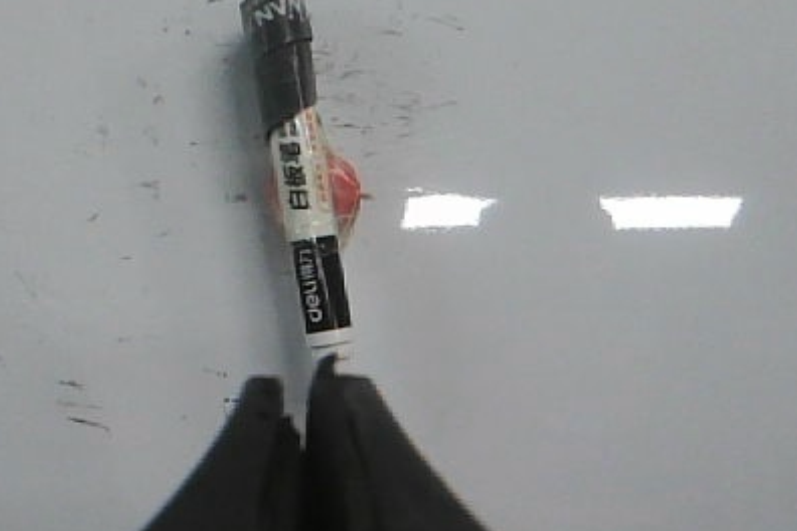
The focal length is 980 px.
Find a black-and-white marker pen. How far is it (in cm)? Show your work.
Position in the image: (274, 15)
Opposite edges: (276, 171), (330, 160)
Apparent size = √((330 − 276)² + (171 − 160)²) = 55 px
True size ≈ 1.6 cm
Depth = focal length × true size ÷ apparent size = 980 × 1.6 ÷ 55 = 28.5 cm
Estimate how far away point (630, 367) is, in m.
0.313
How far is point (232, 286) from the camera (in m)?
0.318
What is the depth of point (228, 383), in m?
0.315
